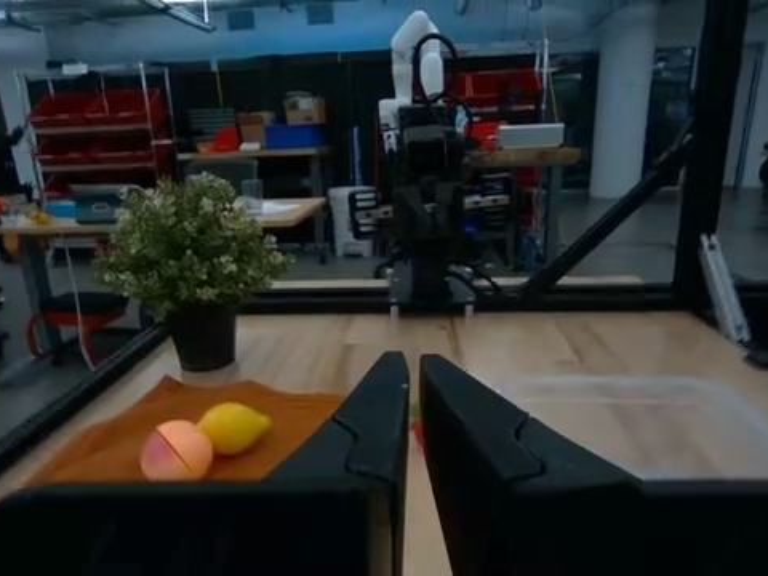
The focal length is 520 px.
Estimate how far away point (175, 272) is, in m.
0.52
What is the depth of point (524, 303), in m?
0.76
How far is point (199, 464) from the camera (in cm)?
38.4
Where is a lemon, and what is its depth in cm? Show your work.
Pixel: (232, 424)
Edges: (214, 406), (252, 444)
Size in pixels = sqrt((252 - 214)**2 + (444 - 406)**2) = 54 px
Actual size ~ 4.4 cm
Distance = focal length * actual size / size in pixels = 520 * 4.4 / 54 = 42.4 cm
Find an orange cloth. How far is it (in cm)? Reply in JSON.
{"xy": [98, 458], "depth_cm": 42.4}
